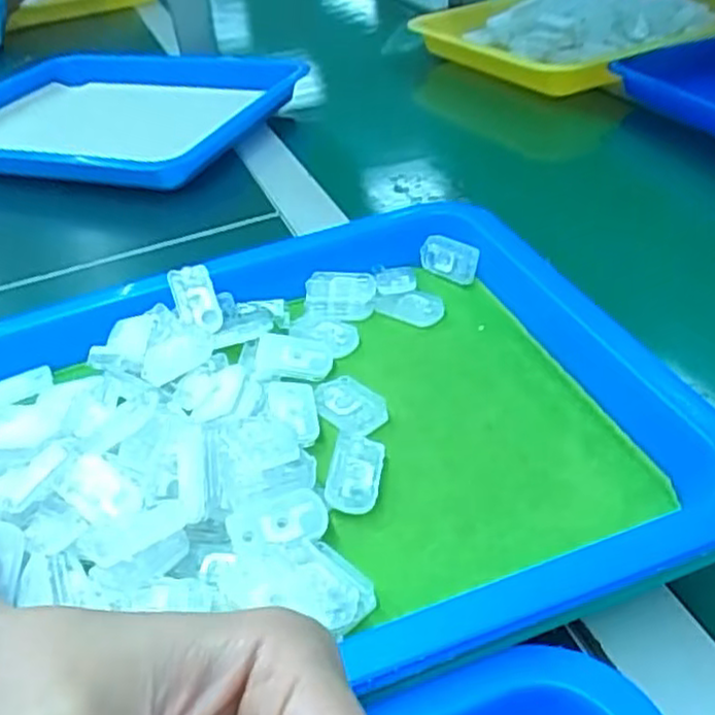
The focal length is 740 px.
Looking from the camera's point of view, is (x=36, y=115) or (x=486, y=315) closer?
(x=486, y=315)

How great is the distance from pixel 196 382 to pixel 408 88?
0.597 metres

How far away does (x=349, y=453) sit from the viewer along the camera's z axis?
31.1 cm

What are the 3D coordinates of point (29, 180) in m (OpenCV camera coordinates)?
(-0.287, -0.155, 0.651)

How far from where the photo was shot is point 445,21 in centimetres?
86.5

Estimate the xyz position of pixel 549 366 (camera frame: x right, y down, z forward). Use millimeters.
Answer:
(92, 4, 354)

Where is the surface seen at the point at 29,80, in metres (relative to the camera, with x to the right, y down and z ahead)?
(-0.381, -0.321, 0.863)

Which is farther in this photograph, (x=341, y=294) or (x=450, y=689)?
(x=341, y=294)

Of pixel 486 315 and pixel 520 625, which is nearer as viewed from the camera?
pixel 520 625

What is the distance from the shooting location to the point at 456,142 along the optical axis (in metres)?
0.878

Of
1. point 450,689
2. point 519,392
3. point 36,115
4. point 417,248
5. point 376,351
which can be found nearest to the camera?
point 450,689

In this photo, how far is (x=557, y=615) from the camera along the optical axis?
0.232m

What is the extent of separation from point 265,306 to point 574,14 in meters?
0.553

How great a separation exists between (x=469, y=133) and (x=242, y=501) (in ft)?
2.050

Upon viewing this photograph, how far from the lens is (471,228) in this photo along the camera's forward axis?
41.7cm

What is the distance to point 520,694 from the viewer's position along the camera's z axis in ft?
0.725

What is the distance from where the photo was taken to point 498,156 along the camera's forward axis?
828mm

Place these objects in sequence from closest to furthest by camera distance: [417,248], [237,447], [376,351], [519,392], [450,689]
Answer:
[450,689]
[237,447]
[519,392]
[376,351]
[417,248]

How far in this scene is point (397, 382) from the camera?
36.1cm

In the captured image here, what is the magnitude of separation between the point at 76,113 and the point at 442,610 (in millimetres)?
833

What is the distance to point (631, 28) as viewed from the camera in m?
0.734

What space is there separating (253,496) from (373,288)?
0.154 meters

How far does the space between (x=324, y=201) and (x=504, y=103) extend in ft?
0.818
